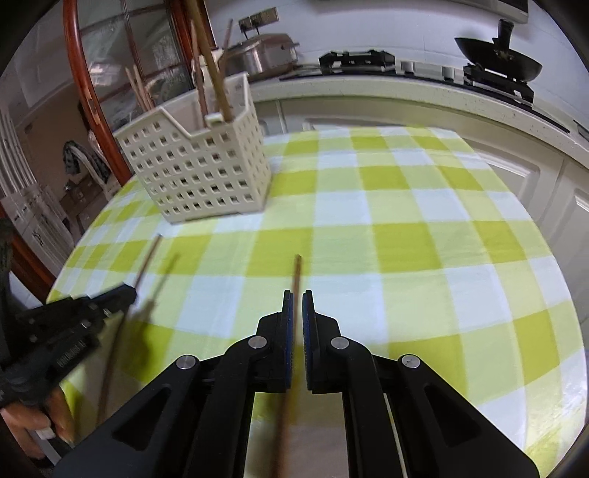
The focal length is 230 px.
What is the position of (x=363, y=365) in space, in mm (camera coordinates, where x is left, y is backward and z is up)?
(-23, -67, -41)

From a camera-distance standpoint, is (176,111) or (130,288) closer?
(130,288)

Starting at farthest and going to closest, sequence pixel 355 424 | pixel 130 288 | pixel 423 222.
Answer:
pixel 423 222 > pixel 130 288 > pixel 355 424

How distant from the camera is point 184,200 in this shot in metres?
0.243

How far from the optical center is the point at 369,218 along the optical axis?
216 mm

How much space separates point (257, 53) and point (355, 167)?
73.3cm

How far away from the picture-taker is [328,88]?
414 mm

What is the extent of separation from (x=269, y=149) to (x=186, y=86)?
128.1cm

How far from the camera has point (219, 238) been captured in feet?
0.779

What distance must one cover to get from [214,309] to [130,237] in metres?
0.227

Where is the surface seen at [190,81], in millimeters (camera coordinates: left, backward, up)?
(678, -1072, 1046)

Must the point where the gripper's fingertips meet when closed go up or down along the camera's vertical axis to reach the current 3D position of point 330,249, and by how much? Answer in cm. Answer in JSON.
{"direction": "up", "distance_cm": 3.1}

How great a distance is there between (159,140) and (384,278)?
9.67 inches

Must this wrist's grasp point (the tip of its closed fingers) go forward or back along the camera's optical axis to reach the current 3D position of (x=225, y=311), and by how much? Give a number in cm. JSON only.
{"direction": "forward", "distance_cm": 4.4}

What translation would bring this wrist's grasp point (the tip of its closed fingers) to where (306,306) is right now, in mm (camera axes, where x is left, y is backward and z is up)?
(-4, 19, 5)

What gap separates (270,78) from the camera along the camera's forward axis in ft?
2.332

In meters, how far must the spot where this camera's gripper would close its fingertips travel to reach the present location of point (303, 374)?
0.049

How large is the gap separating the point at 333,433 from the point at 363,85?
0.529 m

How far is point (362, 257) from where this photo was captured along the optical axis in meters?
0.187

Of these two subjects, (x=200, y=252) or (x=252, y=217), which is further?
(x=252, y=217)

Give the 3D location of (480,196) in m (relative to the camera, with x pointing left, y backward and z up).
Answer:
(-0.228, -0.208, 0.058)

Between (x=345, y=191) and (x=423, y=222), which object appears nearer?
(x=423, y=222)

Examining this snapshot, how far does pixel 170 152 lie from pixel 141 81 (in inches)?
6.23

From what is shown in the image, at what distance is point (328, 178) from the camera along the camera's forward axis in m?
0.279

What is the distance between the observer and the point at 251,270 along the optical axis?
0.199 metres

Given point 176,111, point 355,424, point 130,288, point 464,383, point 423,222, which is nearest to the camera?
point 355,424

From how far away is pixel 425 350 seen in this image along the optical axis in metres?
0.122
